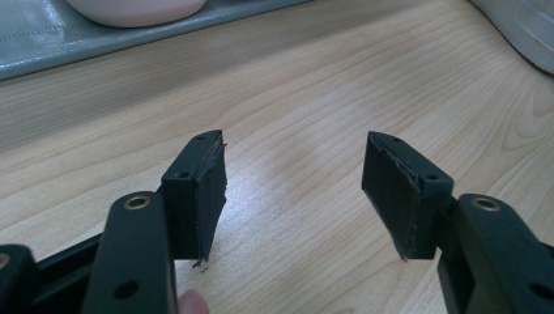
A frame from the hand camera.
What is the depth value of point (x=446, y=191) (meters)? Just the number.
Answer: 0.075
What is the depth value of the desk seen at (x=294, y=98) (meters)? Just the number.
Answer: 0.193
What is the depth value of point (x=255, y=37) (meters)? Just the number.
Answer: 0.215
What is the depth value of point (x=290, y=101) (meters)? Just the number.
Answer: 0.191
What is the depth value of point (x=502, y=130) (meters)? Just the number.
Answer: 0.228
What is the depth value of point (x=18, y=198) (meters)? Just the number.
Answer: 0.124
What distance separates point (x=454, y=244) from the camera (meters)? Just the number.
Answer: 0.072
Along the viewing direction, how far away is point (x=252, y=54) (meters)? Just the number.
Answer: 0.205
